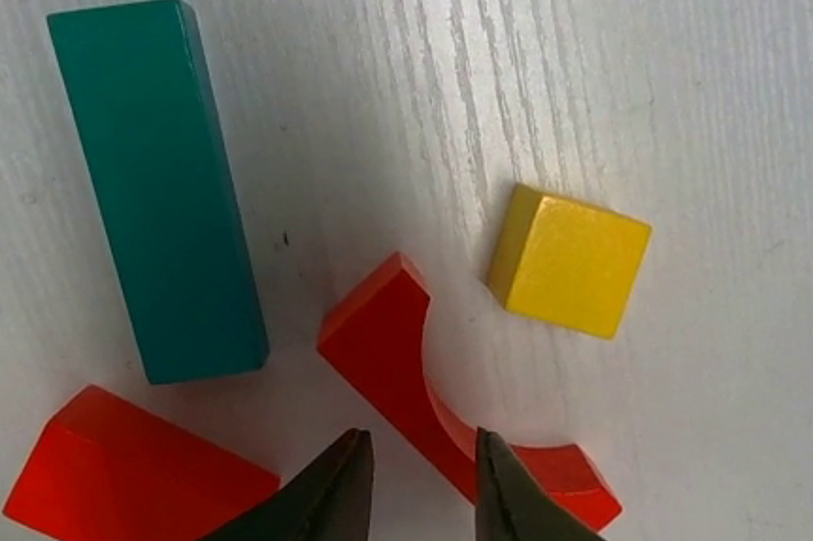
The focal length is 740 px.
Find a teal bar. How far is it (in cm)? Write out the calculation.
Position in the image: (132, 61)
Endpoints: (118, 5), (202, 377)
Size in the image = sqrt((202 - 118)**2 + (377 - 5)**2) = 381 px
Actual size ~ 7.4 cm
Depth = focal length * actual size / size in the image = 740 * 7.4 / 381 = 14.4 cm
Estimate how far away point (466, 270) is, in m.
0.172
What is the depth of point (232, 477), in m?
0.170
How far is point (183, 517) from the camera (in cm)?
15.9
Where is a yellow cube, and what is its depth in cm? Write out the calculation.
Position in the image: (568, 255)
Endpoints: (548, 321), (585, 204)
Size in the image = sqrt((585 - 548)**2 + (321 - 204)**2) = 123 px
Actual size ~ 2.5 cm
Depth = focal length * actual size / size in the image = 740 * 2.5 / 123 = 15.0 cm
